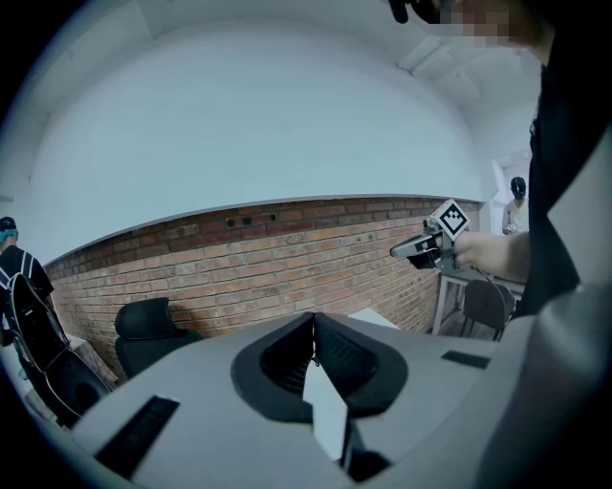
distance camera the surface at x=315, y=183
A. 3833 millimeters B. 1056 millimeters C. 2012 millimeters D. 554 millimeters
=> D
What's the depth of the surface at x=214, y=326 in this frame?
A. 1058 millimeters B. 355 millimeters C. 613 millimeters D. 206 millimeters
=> C
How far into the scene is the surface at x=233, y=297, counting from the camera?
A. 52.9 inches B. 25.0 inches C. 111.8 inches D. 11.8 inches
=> B
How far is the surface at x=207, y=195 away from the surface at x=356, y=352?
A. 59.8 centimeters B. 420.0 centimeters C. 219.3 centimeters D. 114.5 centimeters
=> A
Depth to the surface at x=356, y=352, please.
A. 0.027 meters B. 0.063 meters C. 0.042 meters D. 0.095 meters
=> B
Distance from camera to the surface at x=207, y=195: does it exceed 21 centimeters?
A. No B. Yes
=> B
